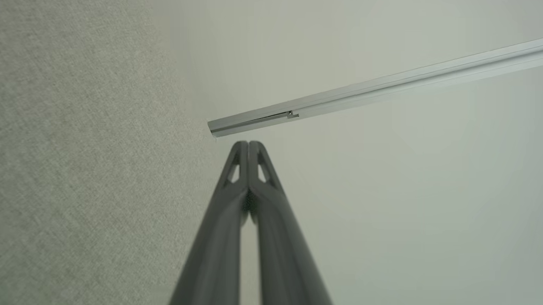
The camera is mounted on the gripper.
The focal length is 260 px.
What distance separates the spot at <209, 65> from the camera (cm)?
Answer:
The camera is 67.0 centimetres from the spot at <209, 65>.
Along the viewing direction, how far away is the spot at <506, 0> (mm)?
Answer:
Somewhere near 546 millimetres.
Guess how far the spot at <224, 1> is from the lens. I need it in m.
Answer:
Its depth is about 0.594 metres.
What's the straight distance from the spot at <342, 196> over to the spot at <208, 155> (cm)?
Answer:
Approximately 54.1 centimetres.
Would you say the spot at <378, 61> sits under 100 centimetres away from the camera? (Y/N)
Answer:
Y
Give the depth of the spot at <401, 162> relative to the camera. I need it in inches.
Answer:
Its depth is about 28.8 inches.
